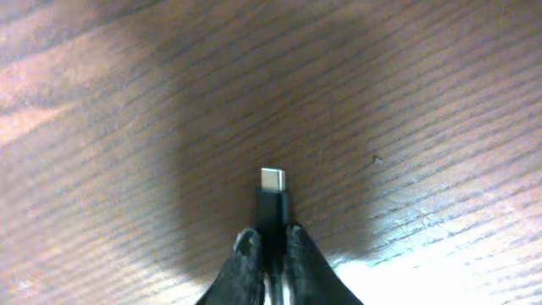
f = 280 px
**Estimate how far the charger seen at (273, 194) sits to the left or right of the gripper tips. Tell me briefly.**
Maybe 0.2 centimetres to the right.

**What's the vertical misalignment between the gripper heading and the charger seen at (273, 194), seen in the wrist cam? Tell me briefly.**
Nudge it 1.8 centimetres up.

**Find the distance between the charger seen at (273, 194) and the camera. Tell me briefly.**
Depth: 9.4 centimetres.

